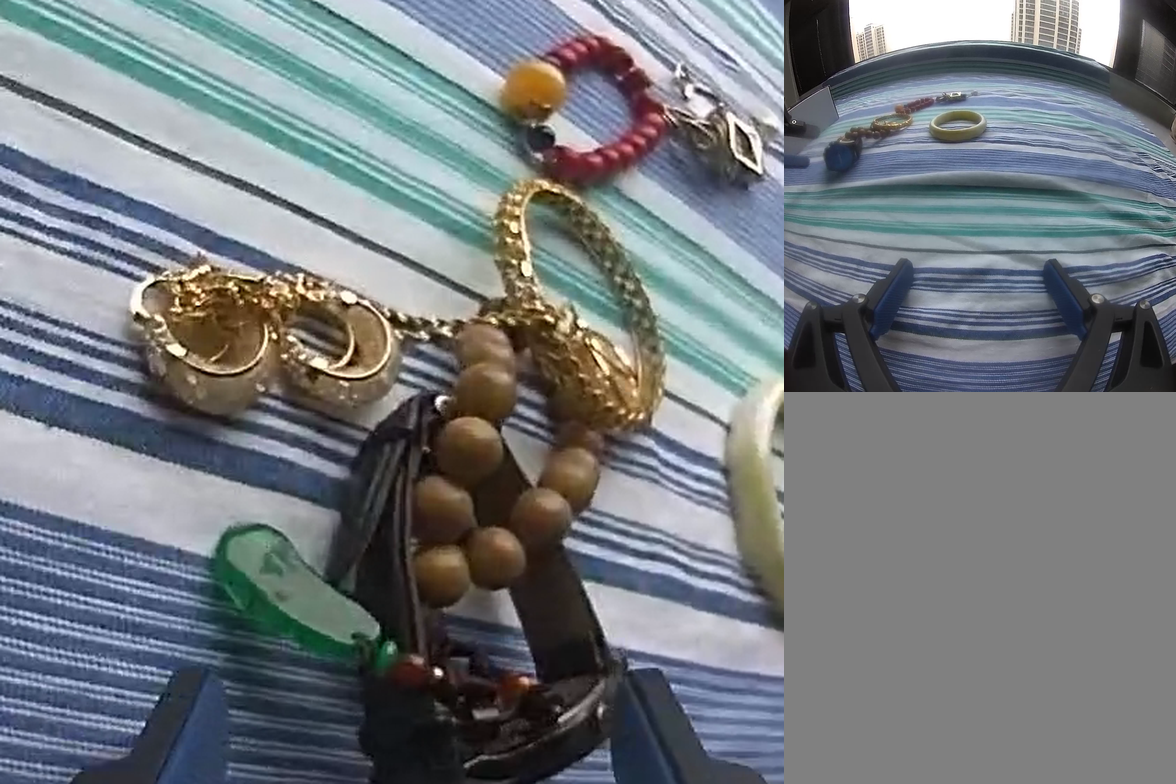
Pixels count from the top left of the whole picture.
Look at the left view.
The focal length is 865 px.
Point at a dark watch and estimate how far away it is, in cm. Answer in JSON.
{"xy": [482, 745], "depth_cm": 12.9}
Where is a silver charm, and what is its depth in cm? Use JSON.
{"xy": [723, 129], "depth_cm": 28.1}
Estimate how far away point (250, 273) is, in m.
0.16
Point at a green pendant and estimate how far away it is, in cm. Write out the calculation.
Pixel: (286, 590)
Opposite edges: (221, 536), (357, 665)
Span in pixels = √((357 - 221)² + (665 - 536)²) = 187 px
Actual span ≈ 3.1 cm
Distance = focal length × actual span / span in pixels = 865 × 3.1 / 187 = 14.3 cm
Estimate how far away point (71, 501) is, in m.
0.13
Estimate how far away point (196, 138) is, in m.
0.16
